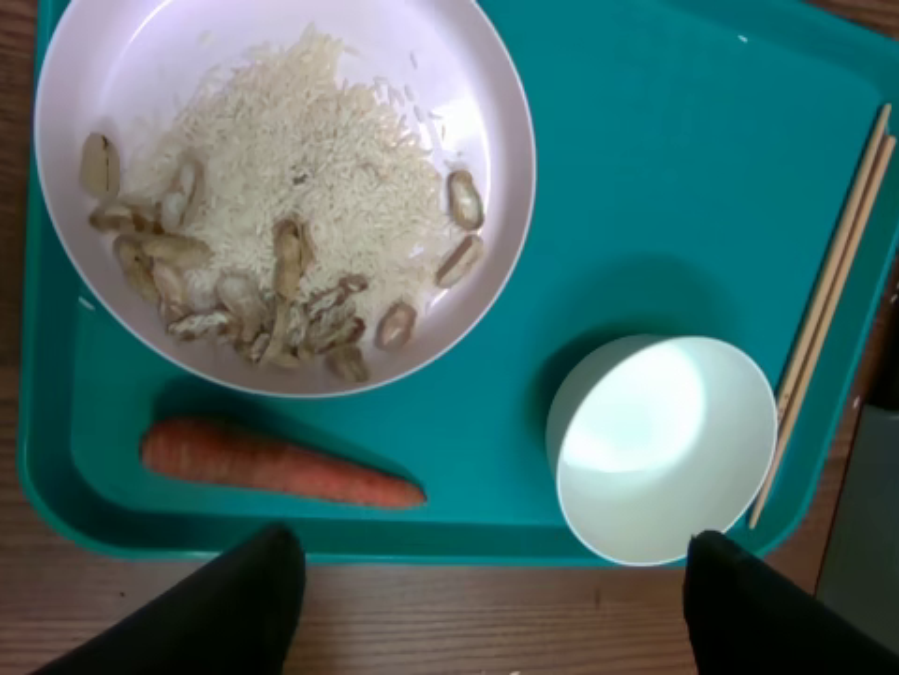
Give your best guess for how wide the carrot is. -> ~21mm.
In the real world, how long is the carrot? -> ~114mm.
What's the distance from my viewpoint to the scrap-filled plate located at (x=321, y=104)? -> ~244mm.
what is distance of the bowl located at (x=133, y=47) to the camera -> ~221mm.
